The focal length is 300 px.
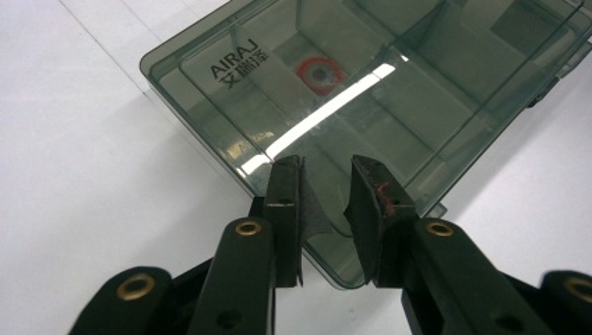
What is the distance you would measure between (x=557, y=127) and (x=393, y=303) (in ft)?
0.735

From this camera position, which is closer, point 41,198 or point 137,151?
point 41,198

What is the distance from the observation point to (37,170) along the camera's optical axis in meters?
0.152

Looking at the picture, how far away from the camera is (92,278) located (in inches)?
5.33

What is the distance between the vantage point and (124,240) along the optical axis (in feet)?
0.489

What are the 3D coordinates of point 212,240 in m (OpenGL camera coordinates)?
(-0.046, -0.040, -0.166)

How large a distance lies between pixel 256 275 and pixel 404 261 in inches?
1.59

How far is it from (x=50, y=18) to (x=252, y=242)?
0.820ft

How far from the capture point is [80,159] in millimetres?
164

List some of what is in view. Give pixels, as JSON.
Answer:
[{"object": "printed brand lettering", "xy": [236, 67]}]

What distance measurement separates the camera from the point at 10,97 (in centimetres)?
16.9

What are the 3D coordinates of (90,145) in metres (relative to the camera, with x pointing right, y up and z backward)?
(-0.117, 0.013, -0.170)

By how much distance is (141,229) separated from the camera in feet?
0.508

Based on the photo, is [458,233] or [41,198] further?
[41,198]

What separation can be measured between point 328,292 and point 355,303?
1.8 cm

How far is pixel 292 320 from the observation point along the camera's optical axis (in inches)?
6.22

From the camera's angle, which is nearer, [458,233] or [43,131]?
[458,233]

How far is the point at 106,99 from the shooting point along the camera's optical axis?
0.631 feet
